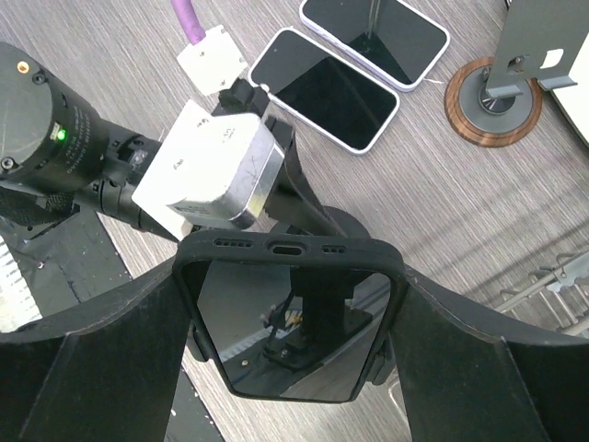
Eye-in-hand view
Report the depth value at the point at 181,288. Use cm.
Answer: 12.0 centimetres
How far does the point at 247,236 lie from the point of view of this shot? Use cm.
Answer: 11.0 centimetres
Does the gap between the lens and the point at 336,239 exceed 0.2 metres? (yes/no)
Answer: no
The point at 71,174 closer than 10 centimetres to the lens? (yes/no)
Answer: no
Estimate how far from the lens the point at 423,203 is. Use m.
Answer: 0.358 metres
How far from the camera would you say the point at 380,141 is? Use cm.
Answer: 36.7 centimetres
